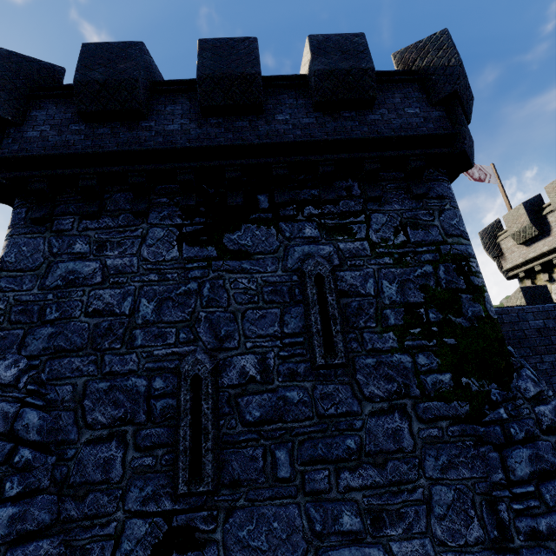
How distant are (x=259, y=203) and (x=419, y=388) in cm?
471

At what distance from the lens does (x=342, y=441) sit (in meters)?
4.56

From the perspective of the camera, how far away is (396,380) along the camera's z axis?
16.0 ft

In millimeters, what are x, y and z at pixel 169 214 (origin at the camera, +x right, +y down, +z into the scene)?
(-2301, -1358, 5914)

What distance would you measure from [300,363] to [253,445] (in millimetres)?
1500

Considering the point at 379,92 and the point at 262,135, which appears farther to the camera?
the point at 379,92

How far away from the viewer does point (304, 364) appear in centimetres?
495

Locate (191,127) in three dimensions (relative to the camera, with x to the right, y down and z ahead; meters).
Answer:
(-1.89, -3.30, 6.09)

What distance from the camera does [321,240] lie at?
577cm

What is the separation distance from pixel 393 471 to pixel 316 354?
7.01ft

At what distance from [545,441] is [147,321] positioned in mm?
7068

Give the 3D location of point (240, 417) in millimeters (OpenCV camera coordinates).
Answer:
(-632, 2333, 4652)

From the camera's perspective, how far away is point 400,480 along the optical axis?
439 cm

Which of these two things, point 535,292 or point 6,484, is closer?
point 6,484

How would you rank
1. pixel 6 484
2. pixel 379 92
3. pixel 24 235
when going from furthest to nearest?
pixel 379 92, pixel 24 235, pixel 6 484

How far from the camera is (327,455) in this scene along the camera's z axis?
449cm

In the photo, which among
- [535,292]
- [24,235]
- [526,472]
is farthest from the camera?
[535,292]

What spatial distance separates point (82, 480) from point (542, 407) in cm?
763

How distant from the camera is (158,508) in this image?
4.22 meters

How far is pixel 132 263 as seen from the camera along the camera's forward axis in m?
5.53

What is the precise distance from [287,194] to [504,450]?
235 inches

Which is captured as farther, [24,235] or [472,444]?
[24,235]

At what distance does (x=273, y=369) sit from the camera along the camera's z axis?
4.91 metres
